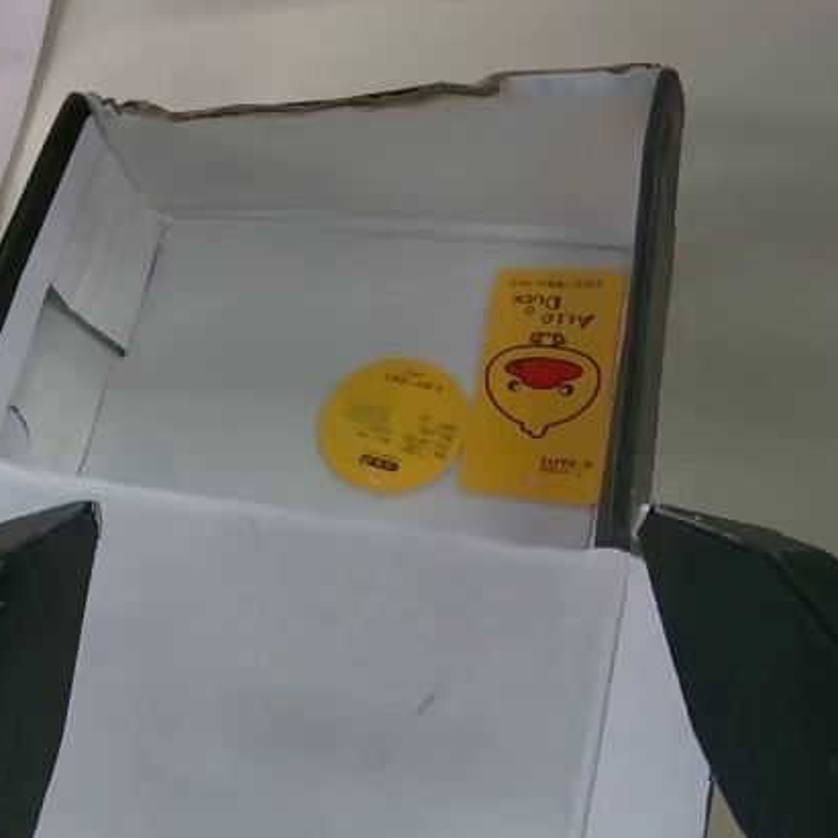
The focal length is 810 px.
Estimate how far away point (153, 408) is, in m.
0.262
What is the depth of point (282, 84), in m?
0.299
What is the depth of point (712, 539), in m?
0.084
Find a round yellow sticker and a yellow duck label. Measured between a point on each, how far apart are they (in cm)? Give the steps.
Round yellow sticker: at (396, 425), depth: about 23.9 cm
Yellow duck label: at (543, 388), depth: about 23.1 cm
Offset across the image: about 4.2 cm
Depth offset = 23.9 - 23.1 = 0.8 cm
Total distance = sqrt(offset across the image^2 + depth offset^2) = sqrt(4.2^2 + 0.8^2) = 4.3 cm
